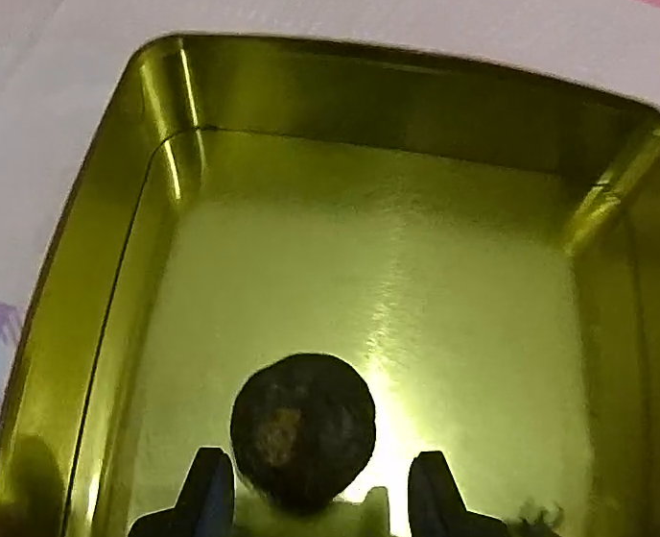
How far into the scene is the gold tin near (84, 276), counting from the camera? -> It's roughly 14.8 cm from the lens.
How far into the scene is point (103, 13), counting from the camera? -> It's roughly 23.9 cm from the lens.
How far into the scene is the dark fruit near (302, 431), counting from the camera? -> It's roughly 13.6 cm from the lens.
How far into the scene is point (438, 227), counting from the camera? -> It's roughly 19.3 cm from the lens.
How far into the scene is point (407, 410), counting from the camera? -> It's roughly 16.6 cm from the lens.
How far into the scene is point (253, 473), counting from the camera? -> It's roughly 14.1 cm from the lens.
